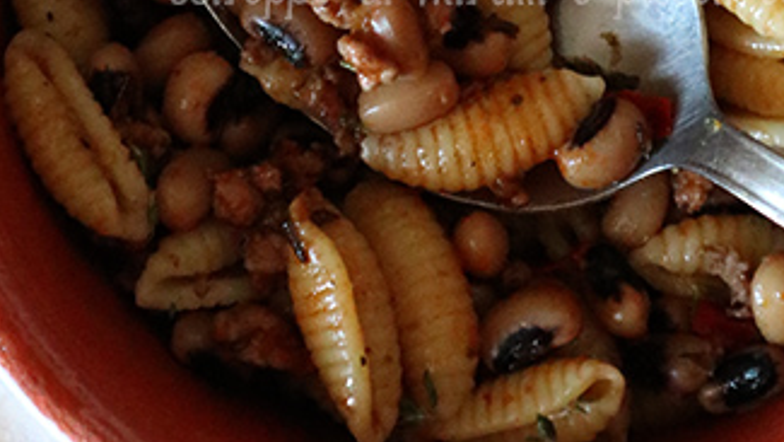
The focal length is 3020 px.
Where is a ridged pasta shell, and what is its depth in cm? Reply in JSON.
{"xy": [420, 295], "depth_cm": 36.5}
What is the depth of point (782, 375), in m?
0.366
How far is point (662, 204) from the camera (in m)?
0.375
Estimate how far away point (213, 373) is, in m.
0.371
